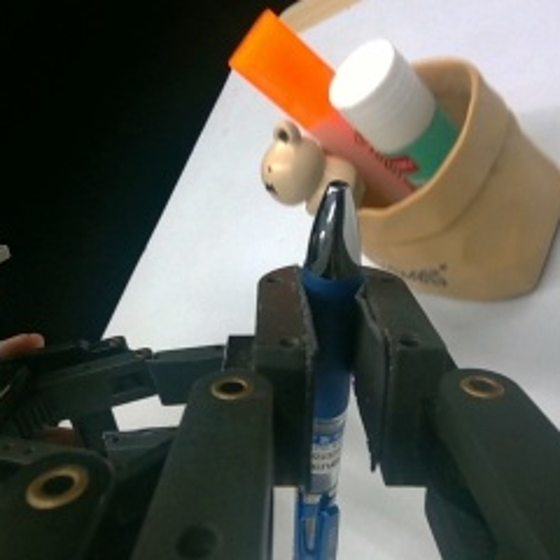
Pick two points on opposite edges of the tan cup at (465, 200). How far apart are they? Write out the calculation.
Real size ≈ 7.4 cm
Edge pixels: (433, 290), (502, 102)
Apparent size = √((502 - 433)² + (290 - 102)²) = 200 px
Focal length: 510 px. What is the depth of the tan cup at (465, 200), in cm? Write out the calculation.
Distance = focal length · real size / apparent size = 510 · 7.4 / 200 = 18.9 cm
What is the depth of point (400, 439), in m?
0.077
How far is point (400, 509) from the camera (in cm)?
20.2
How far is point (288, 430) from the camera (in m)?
0.074
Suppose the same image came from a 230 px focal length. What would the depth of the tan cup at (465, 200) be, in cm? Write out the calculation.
Distance = focal length · real size / apparent size = 230 · 7.4 / 200 = 8.5 cm
